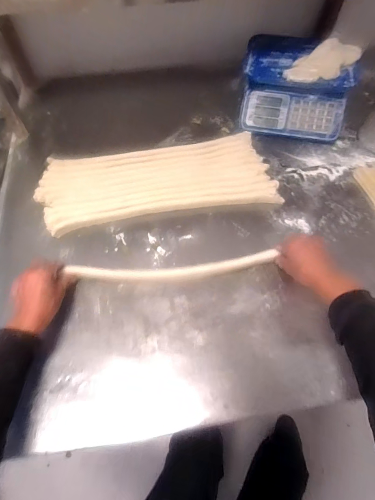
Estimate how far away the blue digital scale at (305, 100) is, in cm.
79.8
